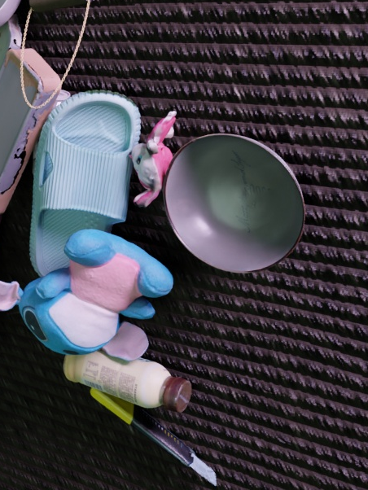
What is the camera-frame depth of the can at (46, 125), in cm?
89.5
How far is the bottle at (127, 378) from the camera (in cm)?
93.5
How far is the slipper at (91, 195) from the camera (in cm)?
86.8
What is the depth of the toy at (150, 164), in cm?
80.7
